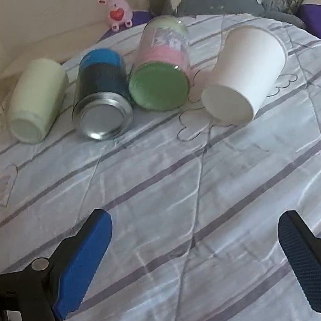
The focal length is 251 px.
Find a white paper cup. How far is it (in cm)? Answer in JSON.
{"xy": [243, 74], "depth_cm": 21.2}
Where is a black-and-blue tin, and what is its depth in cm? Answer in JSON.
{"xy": [102, 102], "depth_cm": 22.8}
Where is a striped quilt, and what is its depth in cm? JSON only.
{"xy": [218, 195], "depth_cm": 19.5}
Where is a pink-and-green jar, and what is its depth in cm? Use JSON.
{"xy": [162, 69], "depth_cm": 24.0}
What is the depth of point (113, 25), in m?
0.864
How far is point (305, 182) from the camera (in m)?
0.186
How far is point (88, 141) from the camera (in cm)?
26.7
